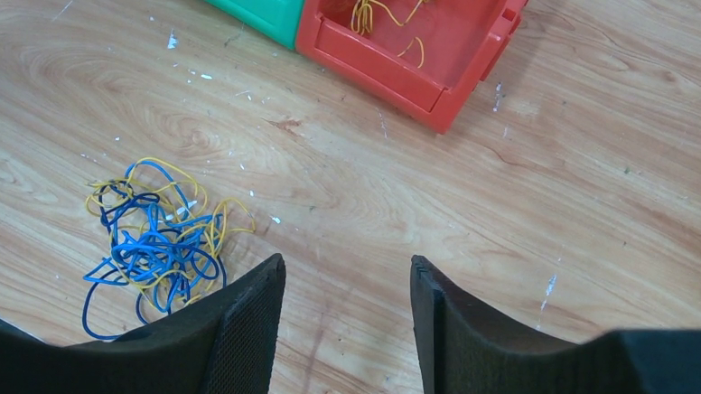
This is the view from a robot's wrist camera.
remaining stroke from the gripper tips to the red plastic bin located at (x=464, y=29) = 22.3 cm
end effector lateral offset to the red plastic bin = Right 8.3 cm
